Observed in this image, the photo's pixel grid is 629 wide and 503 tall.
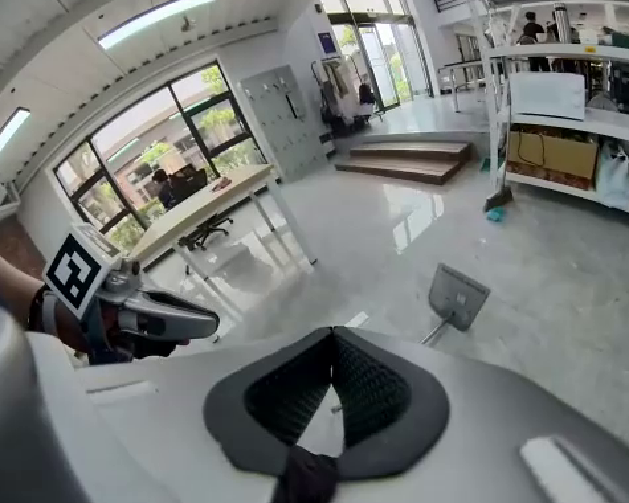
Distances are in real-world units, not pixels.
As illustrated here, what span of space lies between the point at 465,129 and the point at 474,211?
112.1 cm

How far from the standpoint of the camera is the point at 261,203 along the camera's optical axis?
9.882 feet

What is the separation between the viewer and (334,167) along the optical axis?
115.32 inches

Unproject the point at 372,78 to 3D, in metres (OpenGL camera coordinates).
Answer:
(1.250, 3.951, -3.501)

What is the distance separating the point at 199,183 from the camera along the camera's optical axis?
2.490 m

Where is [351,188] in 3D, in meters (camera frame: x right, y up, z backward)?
(0.405, 0.698, -2.120)

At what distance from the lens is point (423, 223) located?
124.9cm

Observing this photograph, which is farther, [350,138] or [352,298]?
[350,138]

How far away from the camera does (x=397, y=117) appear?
2967 mm

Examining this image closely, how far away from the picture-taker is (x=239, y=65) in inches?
93.36

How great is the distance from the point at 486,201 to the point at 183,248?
3.834m

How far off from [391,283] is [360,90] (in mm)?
3953

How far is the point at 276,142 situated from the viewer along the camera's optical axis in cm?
283.7

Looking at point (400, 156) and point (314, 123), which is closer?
point (400, 156)

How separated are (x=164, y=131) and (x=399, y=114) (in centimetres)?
420.8

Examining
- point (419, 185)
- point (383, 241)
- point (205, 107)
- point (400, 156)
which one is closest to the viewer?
point (383, 241)

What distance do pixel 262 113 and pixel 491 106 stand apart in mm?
2840

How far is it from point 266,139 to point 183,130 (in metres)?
1.492

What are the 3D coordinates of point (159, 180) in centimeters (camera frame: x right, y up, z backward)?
(-251.6, 107.4, -272.0)

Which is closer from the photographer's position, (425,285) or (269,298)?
(425,285)

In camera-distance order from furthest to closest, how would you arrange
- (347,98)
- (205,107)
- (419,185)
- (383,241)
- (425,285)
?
(347,98)
(205,107)
(419,185)
(383,241)
(425,285)

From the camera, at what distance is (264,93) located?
2.422m

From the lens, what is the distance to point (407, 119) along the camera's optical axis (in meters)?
2.588
